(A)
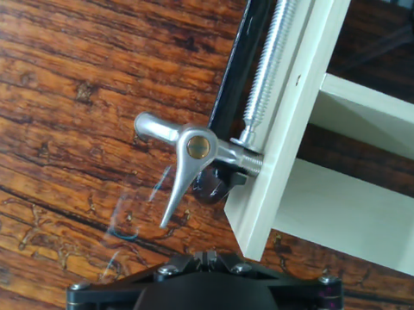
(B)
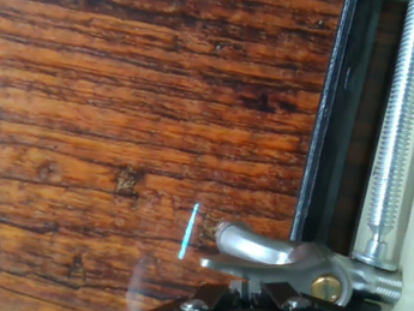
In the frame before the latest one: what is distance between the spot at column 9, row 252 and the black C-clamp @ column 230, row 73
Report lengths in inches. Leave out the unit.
12.1
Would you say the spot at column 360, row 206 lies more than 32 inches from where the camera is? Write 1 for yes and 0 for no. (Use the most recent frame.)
0
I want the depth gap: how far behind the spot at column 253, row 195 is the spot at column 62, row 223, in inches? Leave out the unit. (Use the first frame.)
5.7
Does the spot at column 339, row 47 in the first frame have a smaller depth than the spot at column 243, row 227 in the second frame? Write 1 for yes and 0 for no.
0
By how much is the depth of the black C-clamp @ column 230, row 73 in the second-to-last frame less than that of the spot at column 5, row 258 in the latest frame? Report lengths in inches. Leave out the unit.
2.5
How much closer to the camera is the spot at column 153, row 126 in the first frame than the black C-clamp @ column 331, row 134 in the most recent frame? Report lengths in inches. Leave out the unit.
3.7
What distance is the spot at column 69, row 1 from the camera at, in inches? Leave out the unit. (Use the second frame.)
17.3
